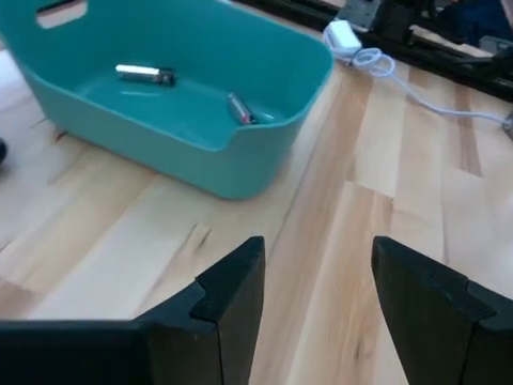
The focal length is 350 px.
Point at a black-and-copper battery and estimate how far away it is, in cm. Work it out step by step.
Pixel: (140, 74)
Endpoints: (117, 72), (174, 78)
Apparent span = √((174 - 117)² + (78 - 72)²) = 57 px
True span ≈ 4.9 cm
Distance from the camera = focal length · true span / apparent span = 350 · 4.9 / 57 = 30.1 cm
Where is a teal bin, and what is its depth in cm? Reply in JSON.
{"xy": [233, 52], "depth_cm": 29.2}
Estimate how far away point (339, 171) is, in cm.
29.5
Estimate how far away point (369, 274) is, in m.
0.230
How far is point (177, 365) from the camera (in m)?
0.048
